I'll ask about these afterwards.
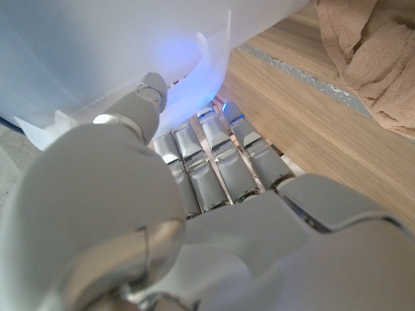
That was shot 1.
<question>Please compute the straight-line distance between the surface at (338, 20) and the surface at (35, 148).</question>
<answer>Measured point to point, the surface at (338, 20) and the surface at (35, 148) are 1057 millimeters apart.</answer>
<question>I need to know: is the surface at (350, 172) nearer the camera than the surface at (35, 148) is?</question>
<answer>yep</answer>
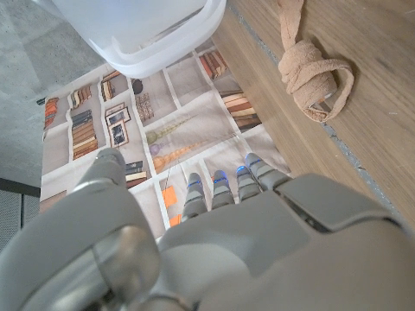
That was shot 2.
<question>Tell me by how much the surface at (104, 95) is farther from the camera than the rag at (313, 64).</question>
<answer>With the rag at (313, 64) set to zero depth, the surface at (104, 95) sits at 651 millimeters.</answer>
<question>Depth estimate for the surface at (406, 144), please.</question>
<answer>The z-distance from the camera to the surface at (406, 144) is 200 millimeters.</answer>
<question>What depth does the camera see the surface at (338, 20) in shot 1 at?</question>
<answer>The picture puts the surface at (338, 20) in shot 1 at a depth of 196 millimeters.</answer>
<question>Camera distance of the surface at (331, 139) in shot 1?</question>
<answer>The surface at (331, 139) in shot 1 has a depth from the camera of 330 millimeters.</answer>
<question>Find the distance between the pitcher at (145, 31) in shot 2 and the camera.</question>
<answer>The z-distance from the camera to the pitcher at (145, 31) in shot 2 is 242 millimeters.</answer>
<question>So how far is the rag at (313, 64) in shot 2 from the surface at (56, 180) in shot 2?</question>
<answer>Going straight from the rag at (313, 64) in shot 2 to the surface at (56, 180) in shot 2 covers 879 millimeters.</answer>
